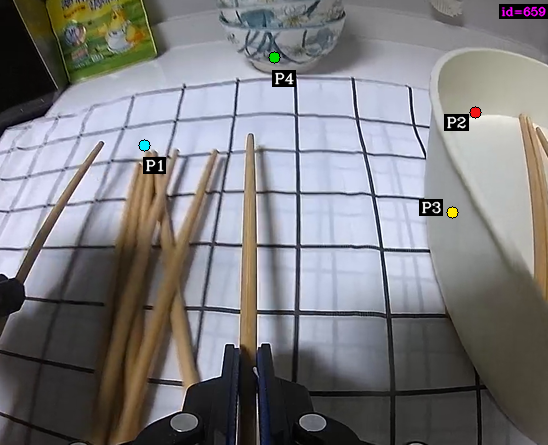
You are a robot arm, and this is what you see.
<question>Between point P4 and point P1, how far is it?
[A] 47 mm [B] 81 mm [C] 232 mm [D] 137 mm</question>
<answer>[D]</answer>
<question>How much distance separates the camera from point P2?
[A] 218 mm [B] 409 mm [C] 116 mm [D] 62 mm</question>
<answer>[A]</answer>
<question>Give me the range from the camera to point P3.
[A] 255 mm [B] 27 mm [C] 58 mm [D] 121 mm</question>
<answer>[D]</answer>
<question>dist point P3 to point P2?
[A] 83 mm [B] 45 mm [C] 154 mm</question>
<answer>[C]</answer>
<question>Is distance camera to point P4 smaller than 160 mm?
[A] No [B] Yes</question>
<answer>[A]</answer>
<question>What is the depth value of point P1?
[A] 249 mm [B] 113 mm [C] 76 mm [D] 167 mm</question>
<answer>[A]</answer>
